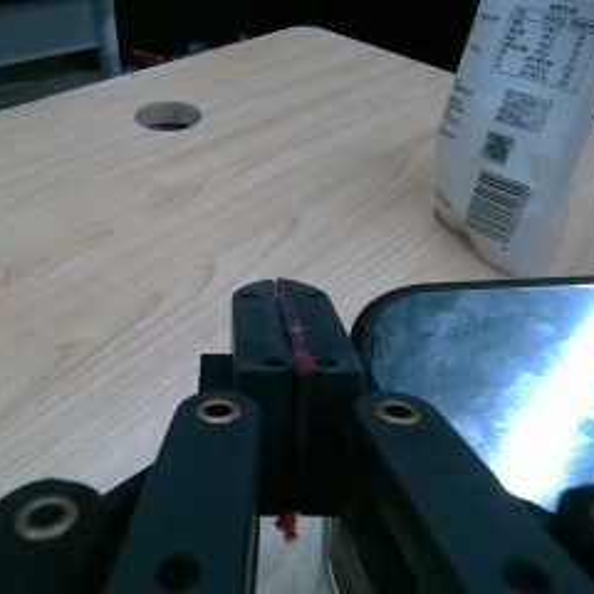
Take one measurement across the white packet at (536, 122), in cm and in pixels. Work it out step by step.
Real span ≈ 6.4 cm
Edge pixels: (454, 91), (586, 141)
Apparent span = √((586 - 454)² + (141 - 91)²) = 141 px
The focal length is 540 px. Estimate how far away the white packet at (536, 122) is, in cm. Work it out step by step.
Distance from the camera = focal length × real span / apparent span = 540 × 6.4 / 141 = 24.5 cm
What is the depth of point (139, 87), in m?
0.43
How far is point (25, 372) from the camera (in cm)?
22.2
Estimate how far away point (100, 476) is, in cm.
19.0
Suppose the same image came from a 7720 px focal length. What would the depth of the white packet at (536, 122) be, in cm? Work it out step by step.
Distance from the camera = focal length × real span / apparent span = 7720 × 6.4 / 141 = 350.4 cm
